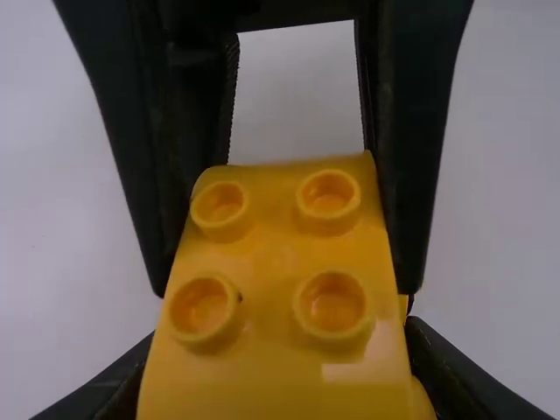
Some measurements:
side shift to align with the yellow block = 0.7 cm left
